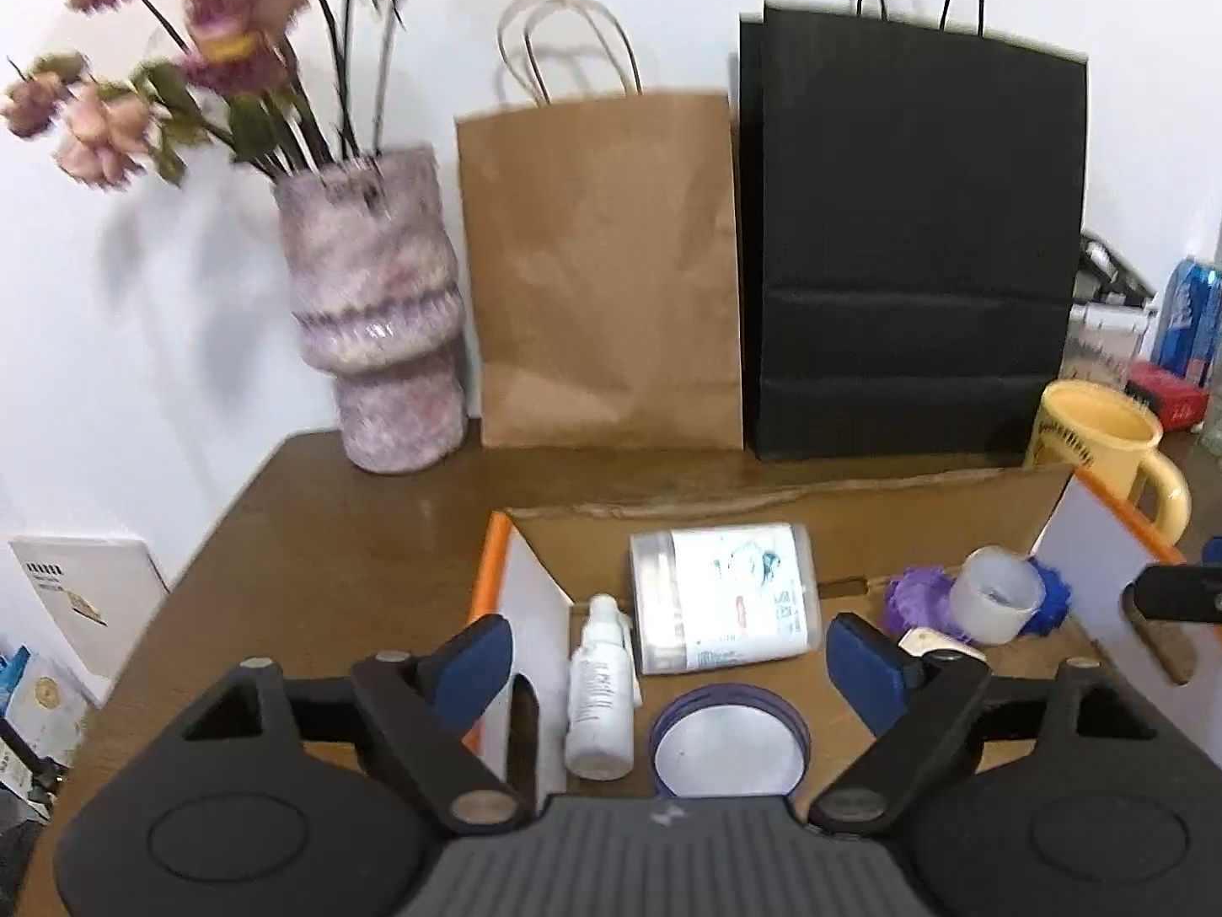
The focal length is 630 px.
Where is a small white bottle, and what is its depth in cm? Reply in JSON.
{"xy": [600, 703], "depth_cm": 25.2}
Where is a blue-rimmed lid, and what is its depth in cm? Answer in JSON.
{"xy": [730, 752], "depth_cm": 25.7}
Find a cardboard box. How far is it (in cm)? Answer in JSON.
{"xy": [1171, 666], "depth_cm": 23.3}
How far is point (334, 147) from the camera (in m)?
0.351
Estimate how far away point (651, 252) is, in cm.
43.2
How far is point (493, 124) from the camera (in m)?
0.404
